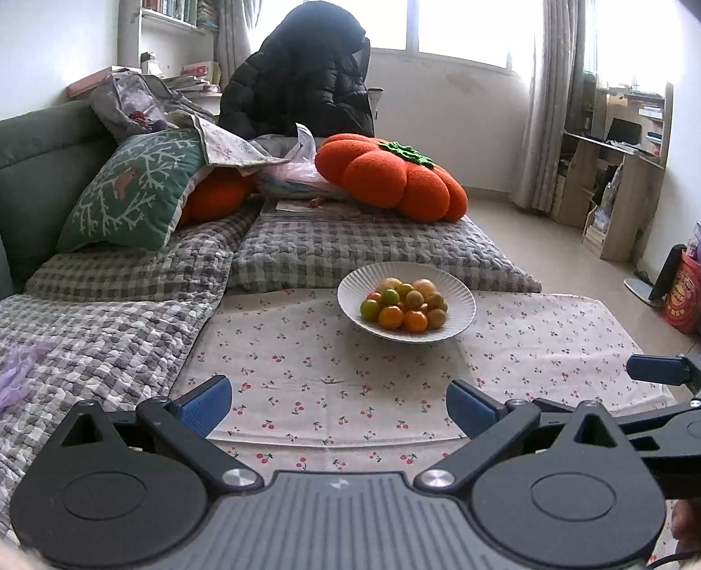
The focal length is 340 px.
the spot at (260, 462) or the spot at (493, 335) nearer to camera spot at (260, 462)
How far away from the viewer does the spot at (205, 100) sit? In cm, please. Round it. 120
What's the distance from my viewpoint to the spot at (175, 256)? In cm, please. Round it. 54
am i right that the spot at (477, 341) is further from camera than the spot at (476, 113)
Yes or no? no
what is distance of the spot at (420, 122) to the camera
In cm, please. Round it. 224
